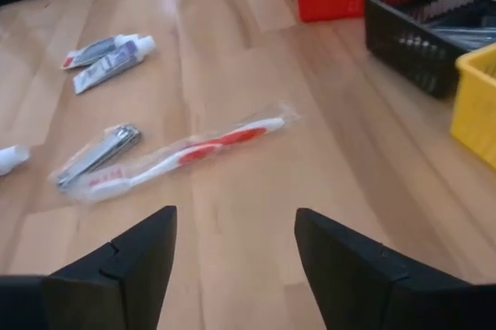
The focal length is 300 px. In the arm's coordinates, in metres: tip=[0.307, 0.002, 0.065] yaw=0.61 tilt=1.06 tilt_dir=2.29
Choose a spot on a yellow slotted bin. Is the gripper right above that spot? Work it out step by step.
Yellow slotted bin: at (480, 126)
Going straight down, the gripper lands at: (259, 285)
Offset right in the image: about 0.140 m
Offset up in the image: about 0.074 m
Image right, in the arm's axes = (cos(yaw), sin(yaw)) = (cos(0.61), sin(0.61)) = (0.820, 0.573)
Image up, in the arm's axes = (-sin(yaw), cos(yaw)) = (-0.573, 0.820)
Move = offset right * image right + offset up * image up = 0.140 * (0.820, 0.573) + 0.074 * (-0.573, 0.820) = (0.072, 0.141) m
Target = tip + move = (0.307, 0.002) + (0.072, 0.141) = (0.379, 0.143) m
Distance to move = sqrt(0.072^2 + 0.141^2) = 0.158 m
Lined up (within 0.02 m)? 0.158 >= 0.02, so no
